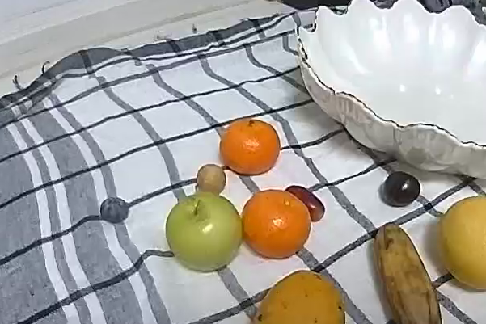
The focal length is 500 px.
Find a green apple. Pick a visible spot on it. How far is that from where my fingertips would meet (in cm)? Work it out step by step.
Where the fingertips would meet: at (249, 320), depth ≈ 13.1 cm
Green apple: at (202, 232), depth ≈ 30.2 cm
Ahead = object depth - fingertip depth = 30.2 - 13.1 = 17.1 cm
Right of the fingertips ≈ -2.9 cm
Down from the fingertips ≈ -0.9 cm
Distance = √(ahead² + right² + down²) = √(17.1² + (-2.9)² + (-0.9)²) = 17.4 cm
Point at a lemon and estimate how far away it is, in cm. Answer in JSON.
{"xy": [481, 241], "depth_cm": 28.2}
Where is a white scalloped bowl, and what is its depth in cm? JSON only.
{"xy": [443, 82], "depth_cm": 50.4}
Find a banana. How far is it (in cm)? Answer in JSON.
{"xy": [408, 294], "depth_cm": 27.9}
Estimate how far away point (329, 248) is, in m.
0.339
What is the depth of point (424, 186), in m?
0.386
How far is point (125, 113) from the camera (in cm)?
47.3
